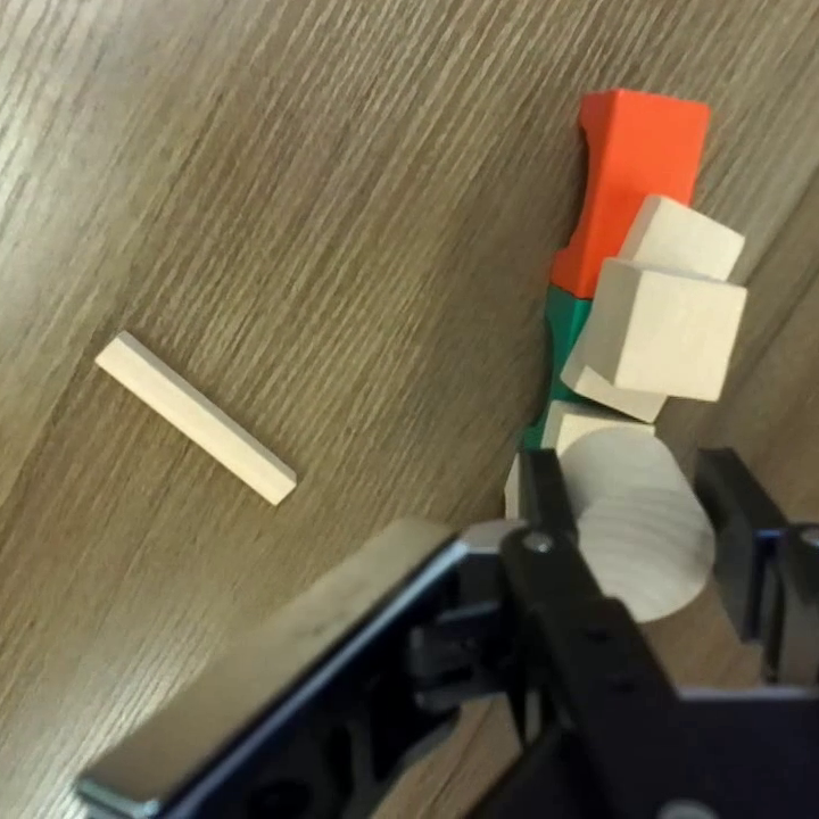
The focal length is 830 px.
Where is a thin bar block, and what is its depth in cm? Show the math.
Position in the image: (196, 419)
Edge pixels: (107, 344), (290, 492)
Apparent size = sqrt((290 - 107)^2 + (492 - 344)^2) = 235 px
True size: about 7.1 cm
Distance from the camera = focal length * true size / apparent size = 830 * 7.1 / 235 = 25.1 cm
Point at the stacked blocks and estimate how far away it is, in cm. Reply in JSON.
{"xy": [675, 336], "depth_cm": 21.3}
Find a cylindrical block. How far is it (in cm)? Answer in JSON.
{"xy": [643, 552], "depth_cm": 16.0}
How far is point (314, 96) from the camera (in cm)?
25.1
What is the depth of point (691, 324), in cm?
21.3
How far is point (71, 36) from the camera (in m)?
0.232
